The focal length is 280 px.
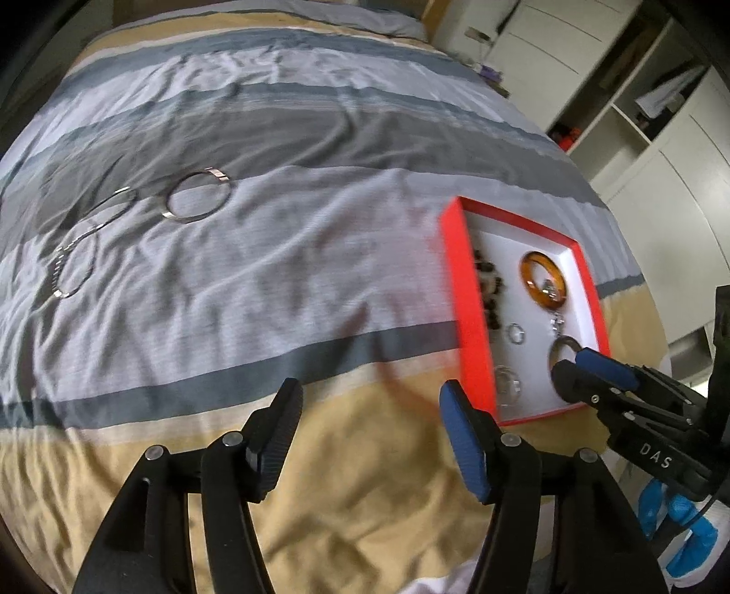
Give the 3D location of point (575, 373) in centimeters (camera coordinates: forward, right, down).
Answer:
(14.0, 12.9, 3.8)

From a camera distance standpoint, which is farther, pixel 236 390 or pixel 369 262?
pixel 369 262

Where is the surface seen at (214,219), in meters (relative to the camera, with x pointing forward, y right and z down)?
(0.201, -0.131, -0.077)

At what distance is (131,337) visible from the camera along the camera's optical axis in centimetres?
14.6

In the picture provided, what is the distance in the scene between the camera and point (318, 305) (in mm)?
197

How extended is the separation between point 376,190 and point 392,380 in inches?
7.35

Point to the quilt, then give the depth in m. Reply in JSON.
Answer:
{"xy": [273, 283], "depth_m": 0.193}

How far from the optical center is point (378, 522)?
0.473 ft

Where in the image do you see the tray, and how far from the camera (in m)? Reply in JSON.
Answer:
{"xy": [515, 217], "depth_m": 0.267}

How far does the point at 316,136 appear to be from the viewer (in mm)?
281

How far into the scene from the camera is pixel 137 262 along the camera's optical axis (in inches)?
6.50

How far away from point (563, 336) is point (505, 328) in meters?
0.09

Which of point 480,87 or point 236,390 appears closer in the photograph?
point 236,390

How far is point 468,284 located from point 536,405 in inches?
5.40

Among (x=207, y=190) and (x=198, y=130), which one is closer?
(x=207, y=190)

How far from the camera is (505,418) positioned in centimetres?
21.2

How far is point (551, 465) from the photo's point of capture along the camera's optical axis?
0.06 m

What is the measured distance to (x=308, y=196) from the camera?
238 millimetres

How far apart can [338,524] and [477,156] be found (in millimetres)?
470
